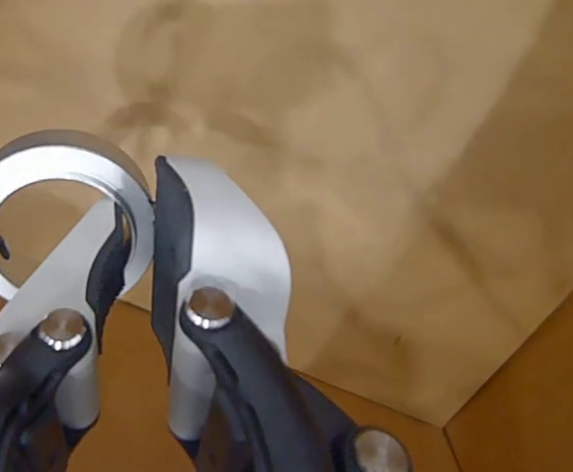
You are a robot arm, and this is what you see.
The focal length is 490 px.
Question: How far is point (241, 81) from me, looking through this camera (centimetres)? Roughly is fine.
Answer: Around 20 cm

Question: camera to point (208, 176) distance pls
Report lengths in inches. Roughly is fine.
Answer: Around 4 in

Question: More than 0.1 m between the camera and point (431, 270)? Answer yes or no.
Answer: Yes

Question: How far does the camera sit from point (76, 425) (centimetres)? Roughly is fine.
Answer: Around 8 cm

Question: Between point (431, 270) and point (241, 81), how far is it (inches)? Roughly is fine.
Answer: Around 5 in

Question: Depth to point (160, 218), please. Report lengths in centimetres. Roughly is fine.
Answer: Around 11 cm

